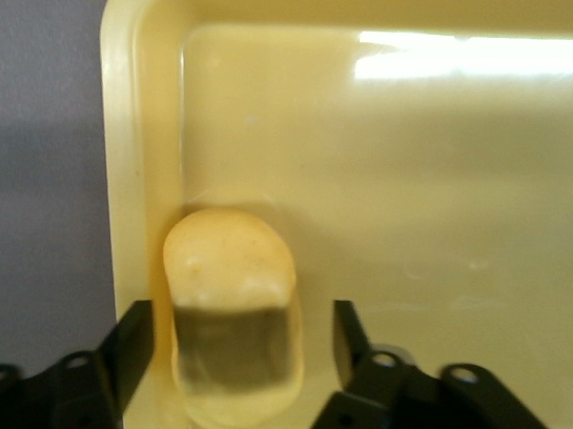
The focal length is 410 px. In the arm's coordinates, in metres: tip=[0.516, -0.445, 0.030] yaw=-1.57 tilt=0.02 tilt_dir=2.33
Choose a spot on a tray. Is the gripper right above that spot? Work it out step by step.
Tray: at (435, 188)
Spot straight below the gripper: (245, 325)
Gap right in the picture ≈ 0.092 m
Gap up in the picture ≈ 0.053 m
Picture right, in the arm's axes = (cos(yaw), sin(yaw)) = (cos(-1.57), sin(-1.57)) = (0.001, -1.000)
Picture up, in the arm's axes = (-sin(yaw), cos(yaw)) = (1.000, 0.001)
Move = gap right × picture right + gap up × picture up = 0.092 × (0.001, -1.000) + 0.053 × (1.000, 0.001) = (0.053, -0.092) m
New position = tip + move = (0.516, -0.445) + (0.053, -0.092) = (0.569, -0.537) m
Distance to move = √(0.053² + (-0.092)²) = 0.106 m
Lined up (within 0.02 m)? 0.106 ≥ 0.02, so no
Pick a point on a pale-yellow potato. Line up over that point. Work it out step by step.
Pale-yellow potato: at (228, 262)
Spot straight below the gripper: (245, 325)
Gap right in the picture ≈ -0.006 m
Gap up in the picture ≈ 0.028 m
Picture right, in the arm's axes = (cos(yaw), sin(yaw)) = (cos(-1.57), sin(-1.57)) = (0.001, -1.000)
Picture up, in the arm's axes = (-sin(yaw), cos(yaw)) = (1.000, 0.001)
Move = gap right × picture right + gap up × picture up = -0.006 × (0.001, -1.000) + 0.028 × (1.000, 0.001) = (0.028, 0.006) m
New position = tip + move = (0.516, -0.445) + (0.028, 0.006) = (0.544, -0.439) m
Distance to move = √(0.028² + 0.006²) = 0.029 m
Lined up before the move (within 0.02 m)? 0.029 ≥ 0.02, so no
